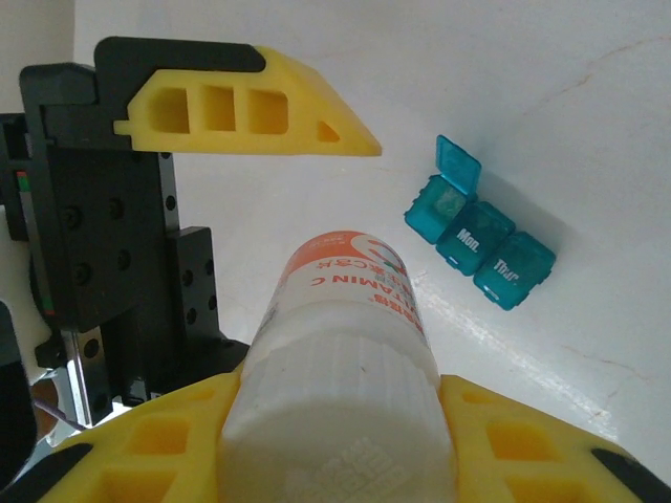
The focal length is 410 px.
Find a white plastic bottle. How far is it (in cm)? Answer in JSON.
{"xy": [337, 419], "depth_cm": 6.0}
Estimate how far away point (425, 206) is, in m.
0.255
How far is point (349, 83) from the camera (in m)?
0.293
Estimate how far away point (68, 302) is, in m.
0.114
